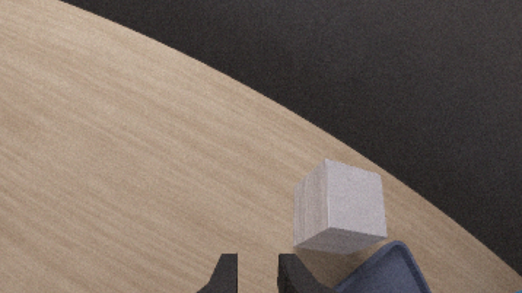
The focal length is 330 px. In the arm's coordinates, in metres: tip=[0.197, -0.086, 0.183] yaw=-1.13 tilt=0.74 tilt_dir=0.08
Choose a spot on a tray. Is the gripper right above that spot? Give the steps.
Tray: pixel (390, 290)
Going straight down, the gripper lands at: (206, 292)
Offset right in the image ≈ 0.174 m
Offset up in the image ≈ 0.000 m
Image right, in the arm's axes = (cos(yaw), sin(yaw)) = (cos(-1.13), sin(-1.13)) = (0.427, -0.904)
Image up, in the arm's axes = (-sin(yaw), cos(yaw)) = (0.904, 0.427)
Move = offset right × image right + offset up × image up = 0.174 × (0.427, -0.904) + 0.000 × (0.904, 0.427) = (0.074, -0.157) m
Target = tip + move = (0.197, -0.086) + (0.074, -0.157) = (0.271, -0.243) m
Distance to move = √(0.074² + (-0.157)²) = 0.174 m
Lined up (within 0.02 m)? 0.174 ≥ 0.02, so no
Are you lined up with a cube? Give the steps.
Cube: pixel (339, 209)
Going straight down, the gripper lands at: (206, 292)
Offset right in the image ≈ 0.082 m
Offset up in the image ≈ 0.053 m
Image right, in the arm's axes = (cos(yaw), sin(yaw)) = (cos(-1.13), sin(-1.13)) = (0.427, -0.904)
Image up, in the arm's axes = (-sin(yaw), cos(yaw)) = (0.904, 0.427)
Move = offset right × image right + offset up × image up = 0.082 × (0.427, -0.904) + 0.053 × (0.904, 0.427) = (0.083, -0.051) m
Target = tip + move = (0.197, -0.086) + (0.083, -0.051) = (0.280, -0.137) m
Distance to move = √(0.083² + (-0.051)²) = 0.097 m
Lined up (within 0.02 m)? 0.097 ≥ 0.02, so no
